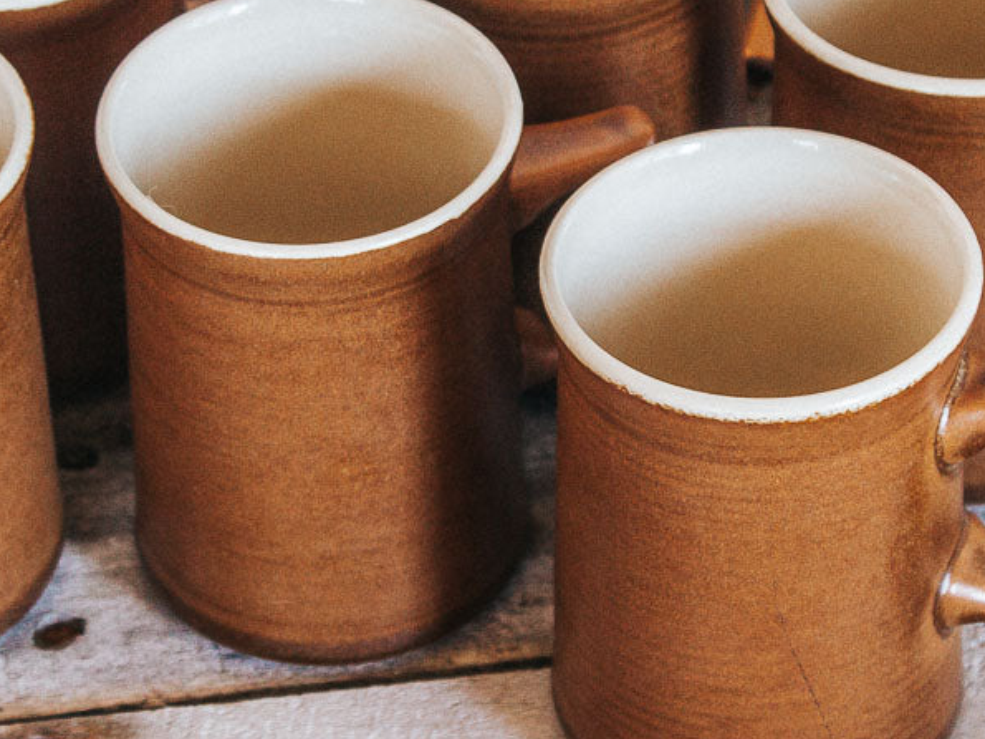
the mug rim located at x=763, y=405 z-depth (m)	0.646
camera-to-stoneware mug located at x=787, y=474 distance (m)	0.656
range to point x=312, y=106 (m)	0.754
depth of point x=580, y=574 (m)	0.696
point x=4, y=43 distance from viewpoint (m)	0.747
